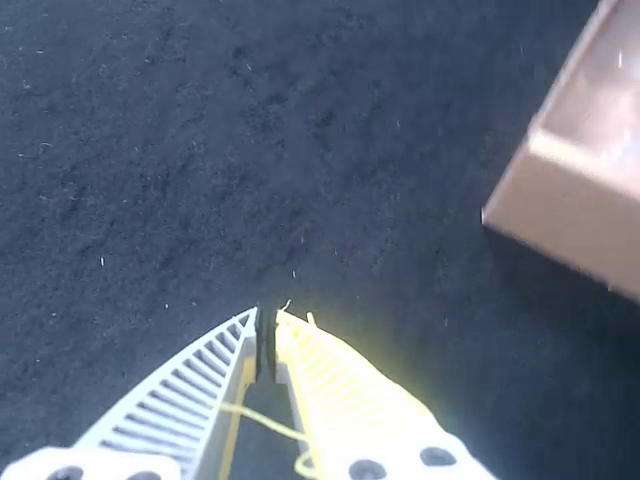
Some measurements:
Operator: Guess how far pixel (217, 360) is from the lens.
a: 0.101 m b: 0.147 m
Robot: a: 0.101 m
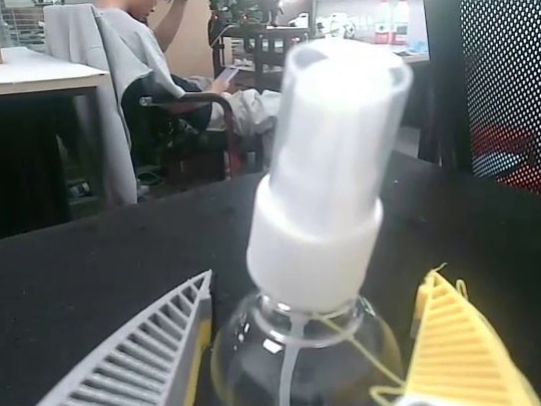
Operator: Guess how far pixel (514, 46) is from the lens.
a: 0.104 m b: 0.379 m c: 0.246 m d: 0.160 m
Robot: b: 0.379 m
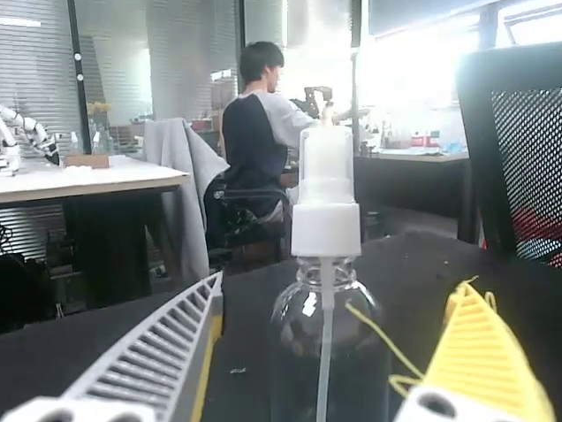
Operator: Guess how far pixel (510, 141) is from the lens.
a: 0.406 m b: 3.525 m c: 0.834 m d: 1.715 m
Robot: a: 0.406 m
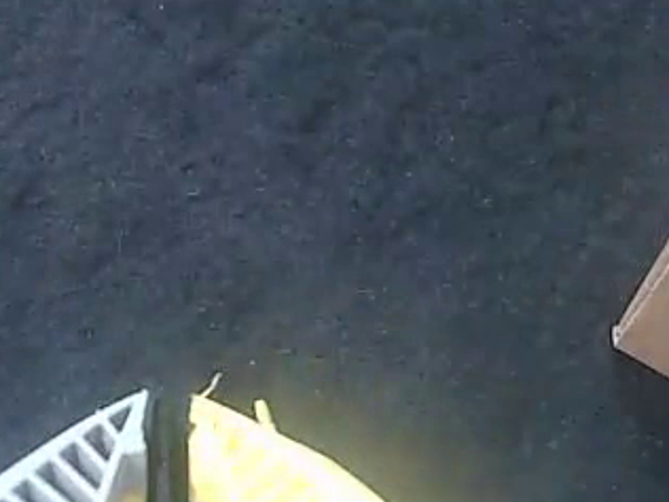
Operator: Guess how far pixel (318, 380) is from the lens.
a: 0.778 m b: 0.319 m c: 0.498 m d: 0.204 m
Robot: d: 0.204 m
